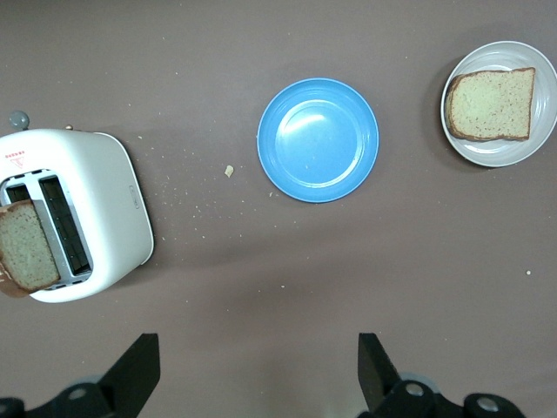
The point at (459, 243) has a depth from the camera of 23.8 inches.
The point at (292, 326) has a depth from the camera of 24.5 inches.
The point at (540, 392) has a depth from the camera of 25.8 inches.
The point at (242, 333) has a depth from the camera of 24.5 inches.
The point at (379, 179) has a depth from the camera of 23.0 inches.
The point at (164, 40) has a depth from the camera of 21.2 inches.
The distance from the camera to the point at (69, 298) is 17.1 inches.
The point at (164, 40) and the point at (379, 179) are 16.7 inches apart.
